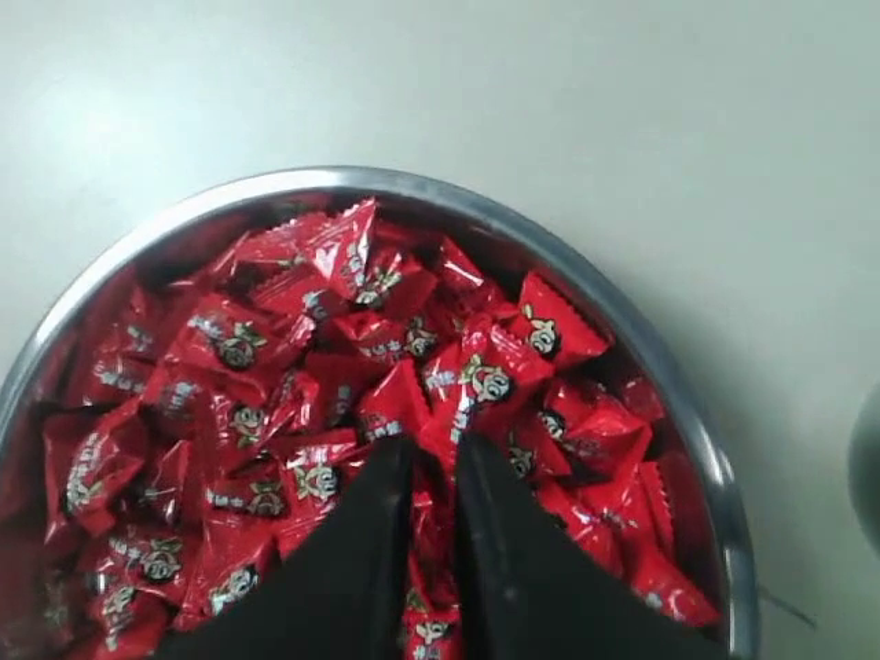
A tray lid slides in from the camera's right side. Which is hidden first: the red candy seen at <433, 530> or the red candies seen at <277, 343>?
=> The red candy.
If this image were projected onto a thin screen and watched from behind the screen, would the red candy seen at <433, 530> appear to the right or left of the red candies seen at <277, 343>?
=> Left.
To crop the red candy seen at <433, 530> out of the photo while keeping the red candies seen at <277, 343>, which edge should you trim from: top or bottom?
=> Bottom.
